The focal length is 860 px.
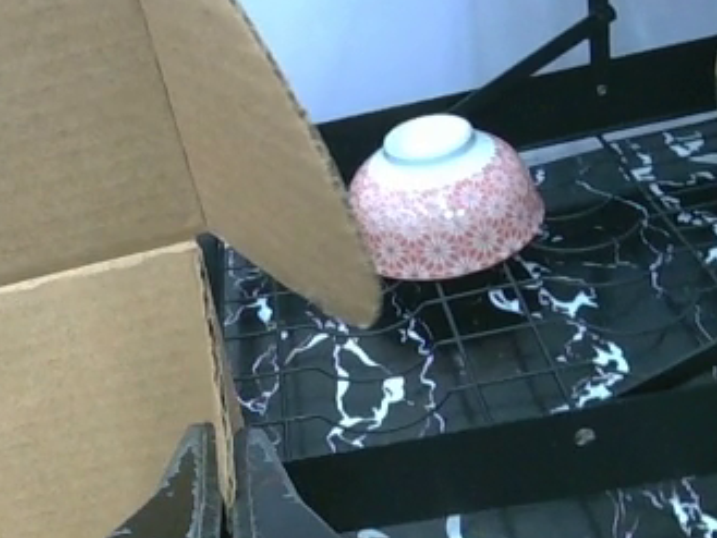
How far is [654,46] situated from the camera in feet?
1.846

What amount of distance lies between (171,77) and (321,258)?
0.037 metres

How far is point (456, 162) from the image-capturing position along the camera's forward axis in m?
0.475

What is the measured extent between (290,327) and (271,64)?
38.6 cm

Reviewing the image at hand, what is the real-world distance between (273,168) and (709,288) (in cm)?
39.5

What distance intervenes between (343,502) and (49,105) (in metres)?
0.238

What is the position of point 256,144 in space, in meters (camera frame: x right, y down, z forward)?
(-0.016, -0.019, 0.132)

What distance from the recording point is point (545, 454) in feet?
1.086

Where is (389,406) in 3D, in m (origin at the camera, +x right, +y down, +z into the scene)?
(0.015, 0.070, 0.438)

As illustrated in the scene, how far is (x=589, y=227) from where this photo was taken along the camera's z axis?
0.539 metres

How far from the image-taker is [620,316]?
1.534ft

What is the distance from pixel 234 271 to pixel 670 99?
0.957 feet

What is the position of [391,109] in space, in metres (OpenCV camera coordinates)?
(0.018, -0.098, 0.549)

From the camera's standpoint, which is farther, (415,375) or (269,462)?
(415,375)

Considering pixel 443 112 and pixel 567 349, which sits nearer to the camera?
pixel 567 349

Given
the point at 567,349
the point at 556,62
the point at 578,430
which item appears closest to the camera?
the point at 578,430

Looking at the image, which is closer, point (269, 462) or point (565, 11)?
point (269, 462)

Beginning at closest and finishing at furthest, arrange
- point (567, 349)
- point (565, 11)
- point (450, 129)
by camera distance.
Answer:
point (567, 349) < point (450, 129) < point (565, 11)

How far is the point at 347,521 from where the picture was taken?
0.344m

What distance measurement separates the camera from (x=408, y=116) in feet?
1.812

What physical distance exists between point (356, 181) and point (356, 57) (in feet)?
0.352

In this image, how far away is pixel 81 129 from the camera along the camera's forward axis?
0.137m

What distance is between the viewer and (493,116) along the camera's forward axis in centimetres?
55.4
